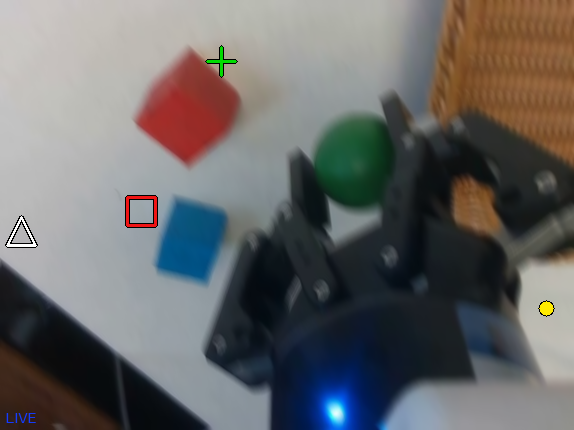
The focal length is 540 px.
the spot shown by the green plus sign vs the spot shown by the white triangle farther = the spot shown by the white triangle
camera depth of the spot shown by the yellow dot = 0.56 m
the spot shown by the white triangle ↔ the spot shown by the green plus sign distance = 0.29 m
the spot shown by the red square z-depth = 0.51 m
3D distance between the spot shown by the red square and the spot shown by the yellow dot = 0.42 m
